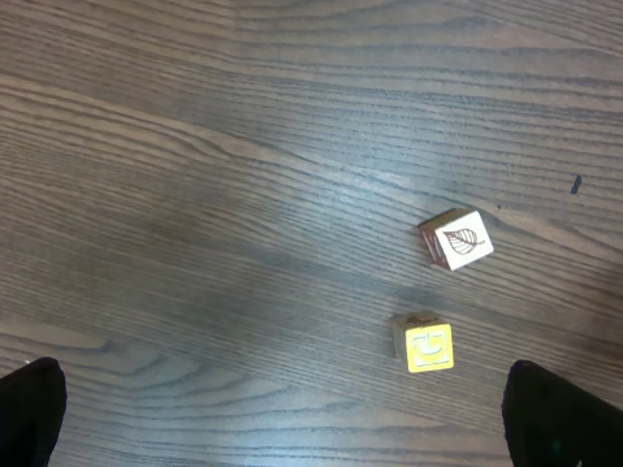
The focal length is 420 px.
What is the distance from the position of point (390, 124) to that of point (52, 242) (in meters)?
0.249

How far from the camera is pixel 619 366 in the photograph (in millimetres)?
328

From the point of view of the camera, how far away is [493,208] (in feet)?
1.014

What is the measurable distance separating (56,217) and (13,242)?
0.035 meters

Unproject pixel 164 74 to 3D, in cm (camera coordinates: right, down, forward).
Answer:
(-10.0, -10.8, 27.9)

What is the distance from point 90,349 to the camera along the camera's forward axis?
11.33 inches

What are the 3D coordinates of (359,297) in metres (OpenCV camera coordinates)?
(0.033, 0.045, 0.304)

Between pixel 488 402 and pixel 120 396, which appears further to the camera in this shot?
pixel 488 402

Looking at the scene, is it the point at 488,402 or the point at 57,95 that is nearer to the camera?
the point at 57,95

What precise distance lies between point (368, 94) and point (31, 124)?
0.232 meters

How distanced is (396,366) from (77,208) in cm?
25.2

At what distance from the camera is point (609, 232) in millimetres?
319

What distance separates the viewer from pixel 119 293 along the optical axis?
0.941ft

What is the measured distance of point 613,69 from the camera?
1.016 ft

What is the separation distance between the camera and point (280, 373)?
0.303m

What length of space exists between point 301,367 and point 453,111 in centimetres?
21.0

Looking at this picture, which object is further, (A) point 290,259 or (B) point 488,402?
(B) point 488,402

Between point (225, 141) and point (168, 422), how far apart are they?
20.6 centimetres

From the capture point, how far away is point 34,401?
0.258 feet

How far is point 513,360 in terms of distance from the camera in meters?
0.320

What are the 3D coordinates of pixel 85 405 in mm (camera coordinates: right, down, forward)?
(-163, 124, 291)
